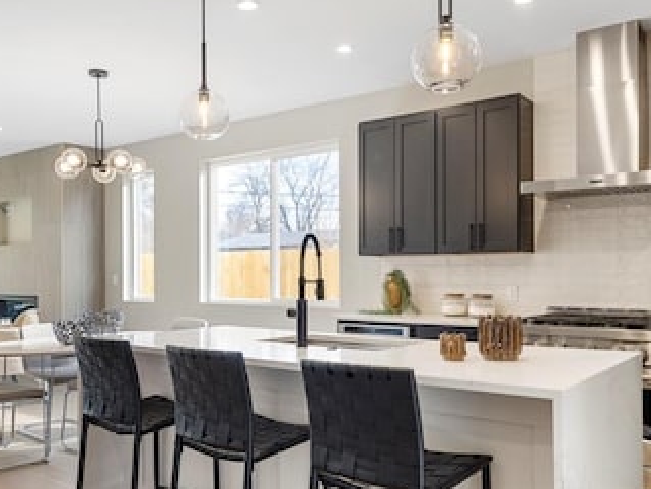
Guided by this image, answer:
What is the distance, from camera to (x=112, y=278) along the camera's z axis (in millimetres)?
8090

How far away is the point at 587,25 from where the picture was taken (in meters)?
4.35

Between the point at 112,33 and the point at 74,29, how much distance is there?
0.23 m

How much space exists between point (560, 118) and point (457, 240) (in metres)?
1.06

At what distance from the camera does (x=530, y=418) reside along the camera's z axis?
2.14 metres

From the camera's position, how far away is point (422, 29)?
4.40 metres

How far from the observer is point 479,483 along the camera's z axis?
2242mm

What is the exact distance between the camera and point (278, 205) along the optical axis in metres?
6.46

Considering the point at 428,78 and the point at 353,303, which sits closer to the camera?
the point at 428,78

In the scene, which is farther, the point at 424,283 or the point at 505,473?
the point at 424,283

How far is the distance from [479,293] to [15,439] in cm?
366

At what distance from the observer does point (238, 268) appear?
6.76 metres

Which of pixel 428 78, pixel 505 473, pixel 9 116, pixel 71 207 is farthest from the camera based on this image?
pixel 71 207

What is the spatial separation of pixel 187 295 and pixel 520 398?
5.34 m

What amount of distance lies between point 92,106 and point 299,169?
196cm

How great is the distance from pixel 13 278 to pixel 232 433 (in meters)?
7.07

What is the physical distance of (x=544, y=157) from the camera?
15.8 feet

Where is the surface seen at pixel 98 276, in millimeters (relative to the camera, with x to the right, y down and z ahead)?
(-2746, 405, 8127)

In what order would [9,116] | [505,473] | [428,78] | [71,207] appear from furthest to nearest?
1. [71,207]
2. [9,116]
3. [428,78]
4. [505,473]

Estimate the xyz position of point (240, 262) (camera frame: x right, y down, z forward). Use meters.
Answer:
(-0.85, 0.20, 6.75)

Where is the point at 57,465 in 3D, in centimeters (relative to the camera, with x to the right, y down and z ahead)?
(-175, 145, 427)

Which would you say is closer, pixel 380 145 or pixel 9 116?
pixel 380 145

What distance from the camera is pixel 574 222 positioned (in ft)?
15.3
